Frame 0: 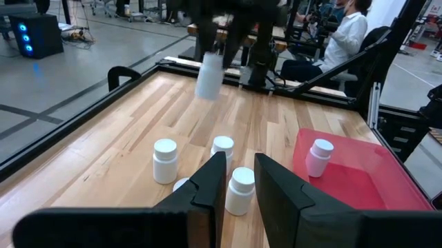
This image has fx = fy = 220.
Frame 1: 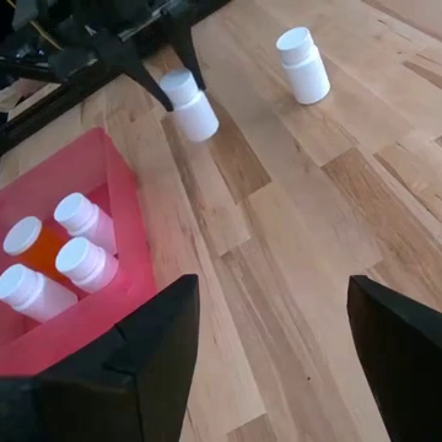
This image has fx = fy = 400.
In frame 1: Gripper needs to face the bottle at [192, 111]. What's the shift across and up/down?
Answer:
Move 6.0 cm left and 1.7 cm up.
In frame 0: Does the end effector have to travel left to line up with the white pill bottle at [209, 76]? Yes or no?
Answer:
yes
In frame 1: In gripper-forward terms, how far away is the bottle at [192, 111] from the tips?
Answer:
That'd be 33.3 cm.
